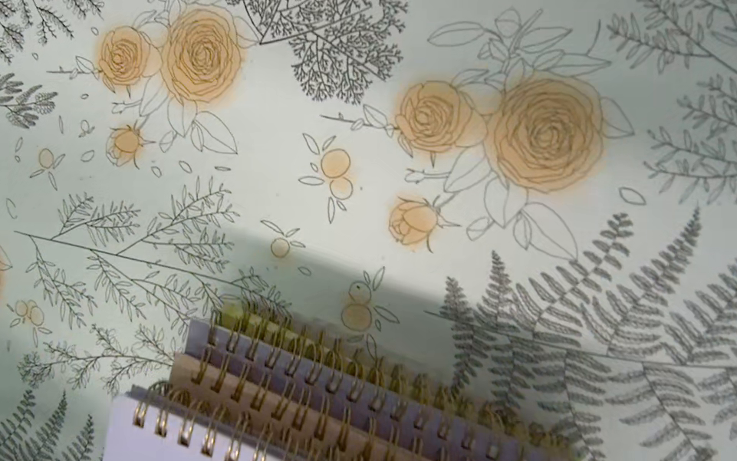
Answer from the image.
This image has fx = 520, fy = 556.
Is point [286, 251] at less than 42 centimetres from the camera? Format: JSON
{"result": true}
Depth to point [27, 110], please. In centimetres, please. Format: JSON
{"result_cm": 23.8}
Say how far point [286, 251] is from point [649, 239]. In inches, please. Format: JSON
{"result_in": 5.4}
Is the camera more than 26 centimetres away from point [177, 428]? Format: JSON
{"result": false}
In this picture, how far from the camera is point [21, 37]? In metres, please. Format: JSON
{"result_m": 0.235}
